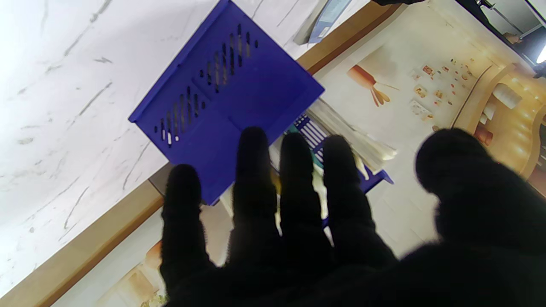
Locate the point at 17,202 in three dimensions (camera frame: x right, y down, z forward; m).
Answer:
(-0.255, 0.050, 0.235)

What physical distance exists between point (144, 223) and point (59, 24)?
439 mm

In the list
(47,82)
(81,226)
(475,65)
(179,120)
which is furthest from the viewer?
(475,65)

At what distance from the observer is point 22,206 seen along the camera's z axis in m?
0.25

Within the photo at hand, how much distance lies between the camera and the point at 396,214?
614 millimetres

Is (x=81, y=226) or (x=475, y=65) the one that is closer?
(x=81, y=226)

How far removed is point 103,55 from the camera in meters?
0.18

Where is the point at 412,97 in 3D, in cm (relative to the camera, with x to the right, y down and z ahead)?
(36.8, -14.2, 58.1)

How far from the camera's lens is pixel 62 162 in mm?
244

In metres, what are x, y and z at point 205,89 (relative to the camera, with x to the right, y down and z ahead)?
(-0.057, -0.061, 0.222)

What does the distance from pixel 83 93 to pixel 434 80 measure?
27.97 inches

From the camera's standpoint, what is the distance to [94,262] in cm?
46.4

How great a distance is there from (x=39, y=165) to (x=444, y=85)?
78.1cm

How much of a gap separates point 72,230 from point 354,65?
0.69 meters

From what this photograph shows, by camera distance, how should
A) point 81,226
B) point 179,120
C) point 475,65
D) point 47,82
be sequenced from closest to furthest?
point 47,82 → point 179,120 → point 81,226 → point 475,65

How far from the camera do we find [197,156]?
226 millimetres

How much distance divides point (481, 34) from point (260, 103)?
0.70m

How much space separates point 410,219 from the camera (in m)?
0.61

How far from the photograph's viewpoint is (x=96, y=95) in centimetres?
20.9

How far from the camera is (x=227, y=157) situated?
0.22 metres

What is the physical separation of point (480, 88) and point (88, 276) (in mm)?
987

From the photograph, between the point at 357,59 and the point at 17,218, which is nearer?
the point at 17,218

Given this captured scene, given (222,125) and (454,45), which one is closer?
(222,125)
